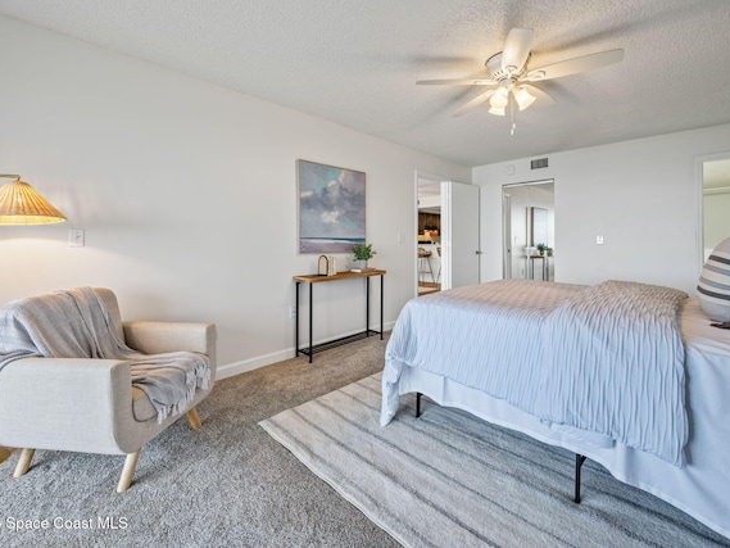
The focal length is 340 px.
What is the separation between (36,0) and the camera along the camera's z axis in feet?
5.78

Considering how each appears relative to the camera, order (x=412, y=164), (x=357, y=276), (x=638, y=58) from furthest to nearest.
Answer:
(x=412, y=164)
(x=357, y=276)
(x=638, y=58)

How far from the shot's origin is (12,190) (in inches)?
63.5

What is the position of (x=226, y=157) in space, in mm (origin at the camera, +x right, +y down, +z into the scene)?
(-1139, -961, 2750)

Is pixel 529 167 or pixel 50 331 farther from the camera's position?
pixel 529 167

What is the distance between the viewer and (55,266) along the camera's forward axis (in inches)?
80.5

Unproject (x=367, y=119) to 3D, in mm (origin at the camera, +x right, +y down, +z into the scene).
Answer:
(24, -1559, 3389)

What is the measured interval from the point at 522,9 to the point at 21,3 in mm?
2668

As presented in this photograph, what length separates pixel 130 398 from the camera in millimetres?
1442

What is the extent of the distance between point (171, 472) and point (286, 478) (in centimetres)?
56

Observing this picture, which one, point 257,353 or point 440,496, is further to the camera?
point 257,353

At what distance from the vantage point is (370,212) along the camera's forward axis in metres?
3.91

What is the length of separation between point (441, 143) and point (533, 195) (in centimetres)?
340

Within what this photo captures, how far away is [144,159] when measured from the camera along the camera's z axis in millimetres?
2353

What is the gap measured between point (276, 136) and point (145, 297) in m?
1.74

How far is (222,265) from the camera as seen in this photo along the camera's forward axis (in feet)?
9.11

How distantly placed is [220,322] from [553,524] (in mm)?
2500

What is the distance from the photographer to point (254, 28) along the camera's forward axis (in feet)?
6.48

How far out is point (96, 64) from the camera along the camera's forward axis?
2.16 meters

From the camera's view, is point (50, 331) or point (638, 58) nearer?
point (50, 331)

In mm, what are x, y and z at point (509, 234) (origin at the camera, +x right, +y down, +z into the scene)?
(2377, -658, 5513)

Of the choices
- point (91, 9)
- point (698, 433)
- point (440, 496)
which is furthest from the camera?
point (91, 9)

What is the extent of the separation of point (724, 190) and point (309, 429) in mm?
8893
